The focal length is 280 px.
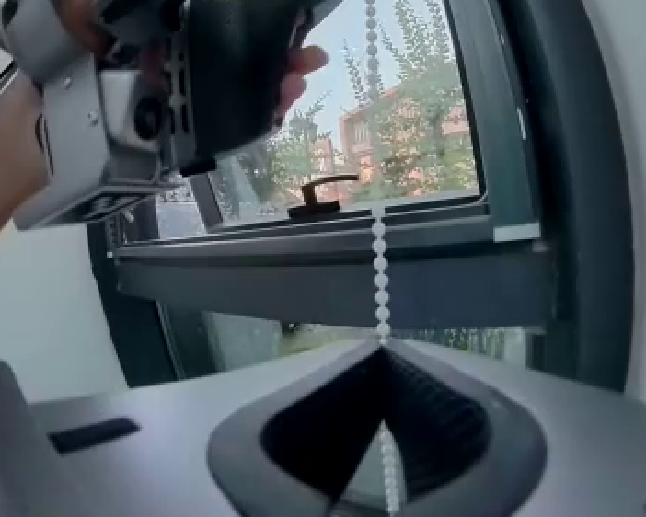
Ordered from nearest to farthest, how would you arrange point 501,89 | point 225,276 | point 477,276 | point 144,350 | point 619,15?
point 619,15
point 501,89
point 477,276
point 225,276
point 144,350

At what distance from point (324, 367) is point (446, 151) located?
0.39 m

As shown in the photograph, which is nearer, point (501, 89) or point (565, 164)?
point (565, 164)

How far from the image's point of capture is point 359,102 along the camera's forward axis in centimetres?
41.4

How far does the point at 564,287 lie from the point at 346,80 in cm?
44.2

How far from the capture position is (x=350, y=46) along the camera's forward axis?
1.258 feet

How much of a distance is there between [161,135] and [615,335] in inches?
10.24

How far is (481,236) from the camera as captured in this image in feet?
0.56

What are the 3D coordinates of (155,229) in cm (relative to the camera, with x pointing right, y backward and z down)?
(-39.3, -62.8, -5.6)

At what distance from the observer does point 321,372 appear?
8.8 cm

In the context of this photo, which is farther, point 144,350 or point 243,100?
point 144,350

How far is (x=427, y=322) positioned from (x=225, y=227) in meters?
0.58

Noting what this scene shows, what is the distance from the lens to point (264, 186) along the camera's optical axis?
0.59m

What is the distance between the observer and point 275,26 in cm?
9.8

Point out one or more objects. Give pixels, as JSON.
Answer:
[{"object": "chain", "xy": [380, 195]}]

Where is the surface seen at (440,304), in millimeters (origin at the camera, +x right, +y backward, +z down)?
(94, -216, 40)

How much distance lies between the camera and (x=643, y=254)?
0.09 meters

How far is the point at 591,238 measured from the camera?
106mm
